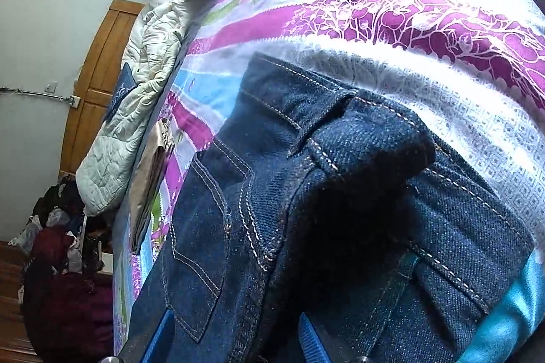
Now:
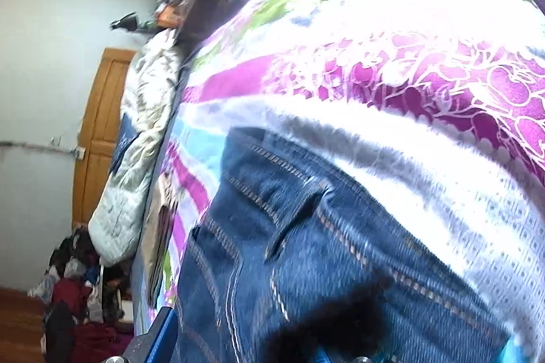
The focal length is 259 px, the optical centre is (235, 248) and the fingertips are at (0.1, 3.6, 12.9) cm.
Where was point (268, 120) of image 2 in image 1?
[288, 57]
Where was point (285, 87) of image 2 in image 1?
[311, 29]
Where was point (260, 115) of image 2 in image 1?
[280, 54]
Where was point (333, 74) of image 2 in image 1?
[363, 19]
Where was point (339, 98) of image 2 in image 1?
[366, 39]
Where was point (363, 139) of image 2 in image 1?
[390, 66]
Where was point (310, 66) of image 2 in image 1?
[338, 14]
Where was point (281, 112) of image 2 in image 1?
[305, 48]
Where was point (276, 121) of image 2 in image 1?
[297, 57]
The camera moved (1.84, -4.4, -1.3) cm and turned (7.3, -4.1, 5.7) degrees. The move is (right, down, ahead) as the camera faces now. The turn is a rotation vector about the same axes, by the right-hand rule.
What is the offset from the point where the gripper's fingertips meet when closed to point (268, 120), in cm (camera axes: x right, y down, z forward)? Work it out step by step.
Match in image 1: (288, 57)
Lens distortion: too large to triangulate
Estimated depth ~ 24.9 cm
Right of the camera ~ 3.5 cm
Down from the camera ~ -13.6 cm
Offset = (right, down, depth) - fingertips = (3.5, -13.6, 24.9) - (0.1, 3.6, 12.9) = (3.4, -17.2, 12.0) cm
Between the fingers? no
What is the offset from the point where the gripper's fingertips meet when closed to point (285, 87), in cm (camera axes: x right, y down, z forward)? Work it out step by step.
Match in image 1: (311, 29)
Lens distortion: too large to triangulate
Estimated depth ~ 21.7 cm
Right of the camera ~ 4.9 cm
Down from the camera ~ -15.9 cm
Offset = (right, down, depth) - fingertips = (4.9, -15.9, 21.7) - (0.1, 3.6, 12.9) = (4.8, -19.5, 8.8) cm
Between the fingers? no
